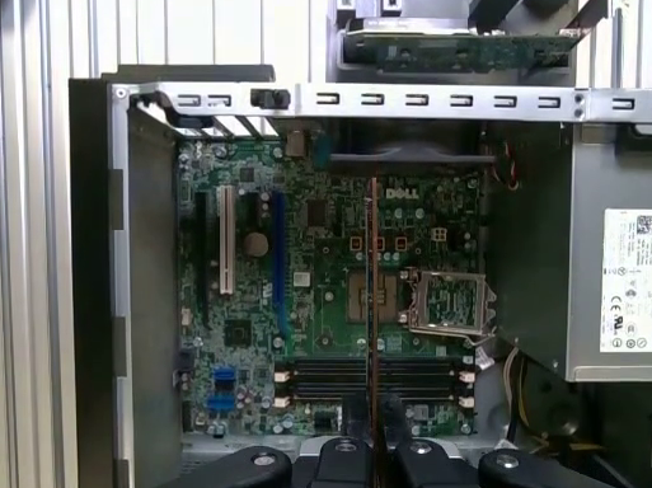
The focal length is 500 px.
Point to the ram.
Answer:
(374, 276)

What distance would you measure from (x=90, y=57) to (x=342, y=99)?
27.5 cm

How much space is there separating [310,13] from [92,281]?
280mm

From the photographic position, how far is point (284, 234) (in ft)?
1.321

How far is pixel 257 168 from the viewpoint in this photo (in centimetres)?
40.5

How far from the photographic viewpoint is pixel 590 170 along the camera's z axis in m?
0.263

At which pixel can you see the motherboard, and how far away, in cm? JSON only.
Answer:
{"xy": [310, 263], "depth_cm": 40.7}

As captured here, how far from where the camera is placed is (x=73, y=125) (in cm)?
25.2

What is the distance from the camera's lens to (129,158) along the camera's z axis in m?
0.262

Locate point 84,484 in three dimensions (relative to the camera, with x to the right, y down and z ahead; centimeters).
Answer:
(-12.7, 12.7, 26.2)

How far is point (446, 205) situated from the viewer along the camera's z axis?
404 millimetres

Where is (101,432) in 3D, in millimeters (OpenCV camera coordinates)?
(-118, 99, 261)

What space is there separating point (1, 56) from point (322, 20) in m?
0.266

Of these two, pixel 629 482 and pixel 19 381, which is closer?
pixel 629 482

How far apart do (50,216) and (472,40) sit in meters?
0.359

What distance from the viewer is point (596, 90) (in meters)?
0.247

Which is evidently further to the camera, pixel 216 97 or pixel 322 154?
pixel 322 154

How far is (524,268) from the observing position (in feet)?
1.082

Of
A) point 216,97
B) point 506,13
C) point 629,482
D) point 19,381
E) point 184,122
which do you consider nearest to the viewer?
point 216,97
